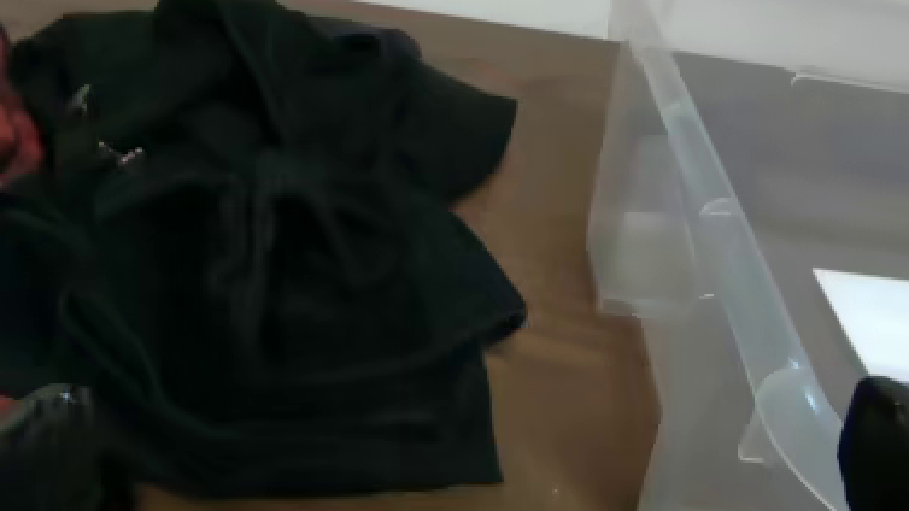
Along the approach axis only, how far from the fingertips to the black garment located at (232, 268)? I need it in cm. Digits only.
16.0

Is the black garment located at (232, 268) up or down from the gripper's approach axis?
down

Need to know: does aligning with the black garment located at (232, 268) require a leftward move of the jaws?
yes

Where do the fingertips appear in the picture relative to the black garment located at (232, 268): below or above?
below

